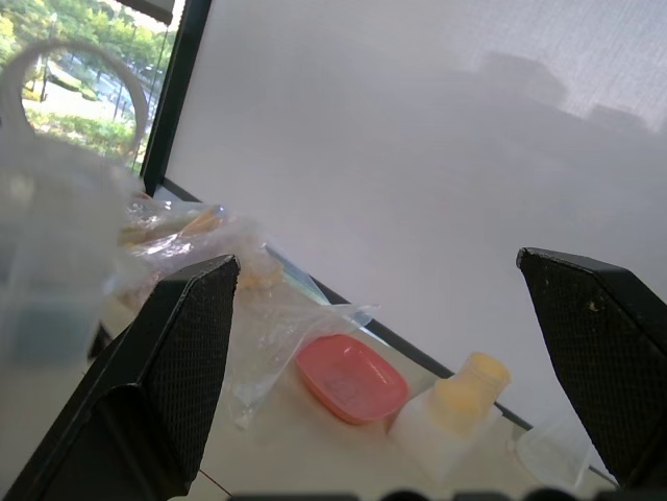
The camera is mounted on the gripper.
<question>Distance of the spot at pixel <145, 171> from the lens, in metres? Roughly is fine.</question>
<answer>approx. 0.95 metres</answer>
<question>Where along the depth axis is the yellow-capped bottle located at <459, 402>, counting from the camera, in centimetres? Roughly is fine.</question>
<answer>approx. 46 centimetres</answer>
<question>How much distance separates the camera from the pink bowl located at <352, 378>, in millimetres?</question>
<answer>approx. 524 millimetres</answer>
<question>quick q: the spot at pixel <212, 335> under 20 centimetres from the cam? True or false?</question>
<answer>true</answer>
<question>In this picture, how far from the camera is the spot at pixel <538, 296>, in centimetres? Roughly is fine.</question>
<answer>approx. 9 centimetres</answer>
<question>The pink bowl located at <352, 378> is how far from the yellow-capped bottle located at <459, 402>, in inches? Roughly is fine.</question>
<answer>approx. 5 inches</answer>
